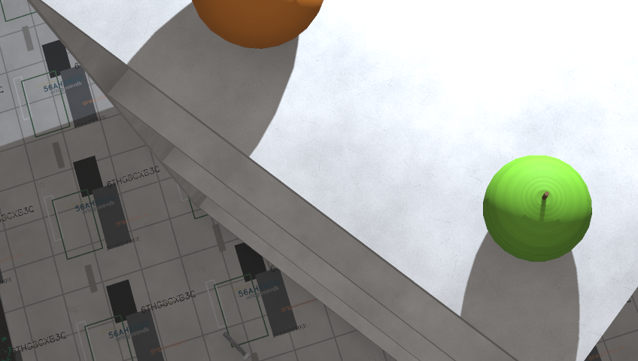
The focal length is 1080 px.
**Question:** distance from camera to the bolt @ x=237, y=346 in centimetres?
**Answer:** 135.9

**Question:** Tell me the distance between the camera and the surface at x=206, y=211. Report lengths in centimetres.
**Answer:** 139.9

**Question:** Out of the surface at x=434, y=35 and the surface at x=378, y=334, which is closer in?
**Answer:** surface at x=434, y=35

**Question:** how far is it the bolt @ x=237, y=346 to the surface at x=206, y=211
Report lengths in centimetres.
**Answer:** 17.8

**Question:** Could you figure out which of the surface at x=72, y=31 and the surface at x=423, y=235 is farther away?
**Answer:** surface at x=72, y=31

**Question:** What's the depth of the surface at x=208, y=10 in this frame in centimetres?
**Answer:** 63.0

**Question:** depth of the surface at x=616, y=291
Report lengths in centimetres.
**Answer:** 63.4

